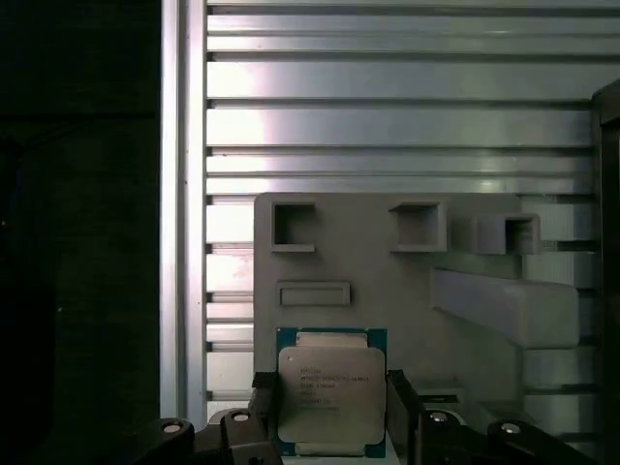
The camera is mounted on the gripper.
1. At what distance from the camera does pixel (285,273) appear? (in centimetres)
30.8 cm.
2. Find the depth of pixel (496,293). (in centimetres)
19.3 cm.
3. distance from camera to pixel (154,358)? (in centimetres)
113.7 cm.
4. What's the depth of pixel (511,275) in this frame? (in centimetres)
31.3 cm.
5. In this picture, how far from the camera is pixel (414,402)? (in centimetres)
12.8 cm.
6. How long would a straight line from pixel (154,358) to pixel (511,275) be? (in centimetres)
108.5 cm.
